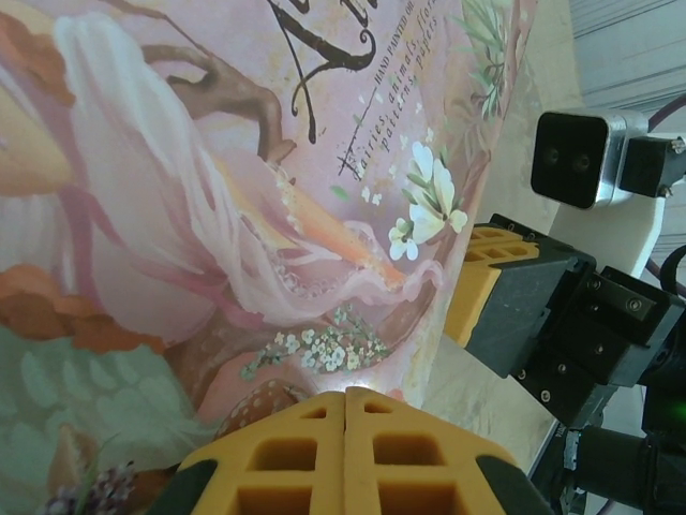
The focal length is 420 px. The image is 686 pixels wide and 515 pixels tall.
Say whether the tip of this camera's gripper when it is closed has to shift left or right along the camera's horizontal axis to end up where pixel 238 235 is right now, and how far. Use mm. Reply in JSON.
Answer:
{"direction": "left", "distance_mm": 21}

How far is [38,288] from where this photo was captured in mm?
62

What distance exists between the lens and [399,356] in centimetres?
11.3

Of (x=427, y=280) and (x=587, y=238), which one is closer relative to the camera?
(x=427, y=280)

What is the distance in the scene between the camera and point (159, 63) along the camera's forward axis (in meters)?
0.07

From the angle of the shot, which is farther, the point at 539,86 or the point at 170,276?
the point at 539,86

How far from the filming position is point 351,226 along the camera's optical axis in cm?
10.0

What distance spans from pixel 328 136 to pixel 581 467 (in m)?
0.43

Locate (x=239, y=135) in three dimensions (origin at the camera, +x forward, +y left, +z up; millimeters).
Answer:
(83, 20, 24)

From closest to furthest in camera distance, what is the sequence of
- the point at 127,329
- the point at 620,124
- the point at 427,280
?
the point at 127,329 → the point at 427,280 → the point at 620,124

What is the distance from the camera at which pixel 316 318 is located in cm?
9.4

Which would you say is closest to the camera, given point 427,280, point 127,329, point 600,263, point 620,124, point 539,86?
point 127,329

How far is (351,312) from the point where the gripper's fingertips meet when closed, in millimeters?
23

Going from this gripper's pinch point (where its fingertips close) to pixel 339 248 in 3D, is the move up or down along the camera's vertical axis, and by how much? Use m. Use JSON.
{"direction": "up", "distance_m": 0.037}

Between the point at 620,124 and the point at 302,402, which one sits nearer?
the point at 302,402

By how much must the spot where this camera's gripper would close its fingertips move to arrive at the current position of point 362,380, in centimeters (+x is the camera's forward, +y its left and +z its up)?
(1.2, -0.4, 0.4)

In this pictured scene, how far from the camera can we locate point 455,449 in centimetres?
6.5

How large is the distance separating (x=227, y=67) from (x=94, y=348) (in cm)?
5.7

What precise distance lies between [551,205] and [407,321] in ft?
1.18

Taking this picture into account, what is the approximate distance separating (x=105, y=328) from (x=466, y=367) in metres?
0.27

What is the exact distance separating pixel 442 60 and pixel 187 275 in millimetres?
98

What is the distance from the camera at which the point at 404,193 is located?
0.372 ft

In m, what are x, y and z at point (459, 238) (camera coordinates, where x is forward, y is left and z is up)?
(0.130, -0.037, 0.006)

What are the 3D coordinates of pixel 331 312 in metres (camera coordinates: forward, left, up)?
(0.097, 0.002, -0.013)

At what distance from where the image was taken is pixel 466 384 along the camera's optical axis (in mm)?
297

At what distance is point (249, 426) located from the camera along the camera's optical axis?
75 millimetres
